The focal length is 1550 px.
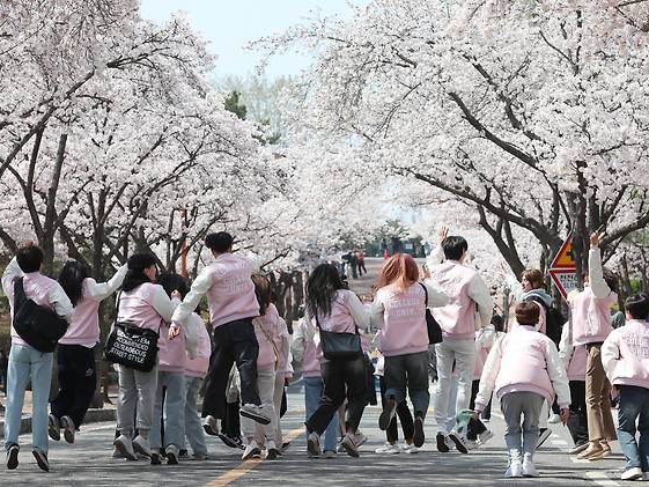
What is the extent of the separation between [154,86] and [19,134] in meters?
5.75

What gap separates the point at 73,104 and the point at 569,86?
10.4 m

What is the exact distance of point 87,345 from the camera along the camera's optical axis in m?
13.3

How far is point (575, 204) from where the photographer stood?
31.9 m

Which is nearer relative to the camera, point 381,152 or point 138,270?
point 138,270

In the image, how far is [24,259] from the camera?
12482 millimetres

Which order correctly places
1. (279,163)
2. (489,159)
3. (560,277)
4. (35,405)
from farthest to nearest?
(279,163)
(489,159)
(560,277)
(35,405)

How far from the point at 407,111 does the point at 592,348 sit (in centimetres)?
1843

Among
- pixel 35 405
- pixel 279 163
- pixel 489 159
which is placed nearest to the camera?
pixel 35 405

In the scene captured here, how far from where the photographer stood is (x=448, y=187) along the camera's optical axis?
3298 cm

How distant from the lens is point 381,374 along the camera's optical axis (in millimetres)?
13877

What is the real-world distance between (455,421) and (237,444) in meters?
2.03

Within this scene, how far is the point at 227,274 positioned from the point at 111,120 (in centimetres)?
2362

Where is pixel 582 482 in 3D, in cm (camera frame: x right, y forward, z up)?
(184, 1104, -171)

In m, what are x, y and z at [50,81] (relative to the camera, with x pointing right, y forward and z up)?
(-3.60, 20.28, 2.13)

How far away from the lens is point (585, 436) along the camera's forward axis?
48.8ft

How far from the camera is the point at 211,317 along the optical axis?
1300 cm

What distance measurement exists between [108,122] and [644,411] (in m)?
25.9

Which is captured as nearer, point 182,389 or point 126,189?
point 182,389

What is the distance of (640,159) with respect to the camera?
95.5ft

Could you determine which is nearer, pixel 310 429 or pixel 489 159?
pixel 310 429

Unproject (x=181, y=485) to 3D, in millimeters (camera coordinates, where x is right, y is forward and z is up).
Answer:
(-983, 10598, -1657)

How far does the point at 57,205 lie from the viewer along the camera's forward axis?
128 ft
